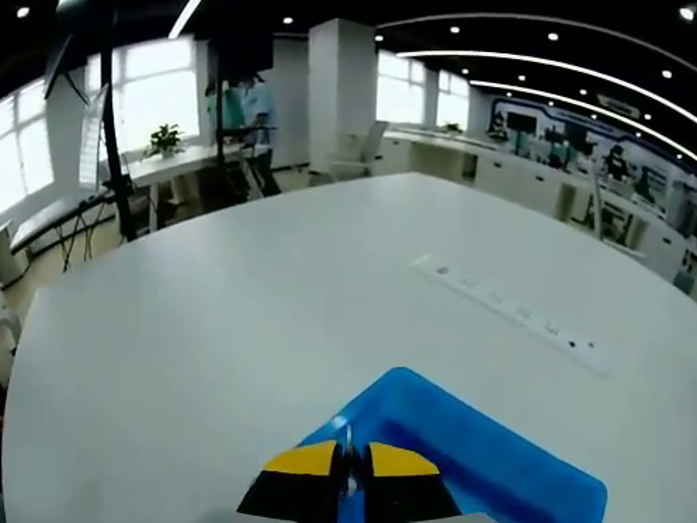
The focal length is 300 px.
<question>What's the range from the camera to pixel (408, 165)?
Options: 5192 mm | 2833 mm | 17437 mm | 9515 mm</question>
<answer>2833 mm</answer>
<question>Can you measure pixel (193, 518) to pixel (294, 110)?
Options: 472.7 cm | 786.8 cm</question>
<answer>472.7 cm</answer>
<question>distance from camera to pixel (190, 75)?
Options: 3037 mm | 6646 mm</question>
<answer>3037 mm</answer>
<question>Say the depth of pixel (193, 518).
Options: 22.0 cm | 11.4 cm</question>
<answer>11.4 cm</answer>
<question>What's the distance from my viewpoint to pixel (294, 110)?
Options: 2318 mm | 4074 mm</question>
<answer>4074 mm</answer>
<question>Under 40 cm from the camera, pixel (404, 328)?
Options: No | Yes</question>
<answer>Yes</answer>
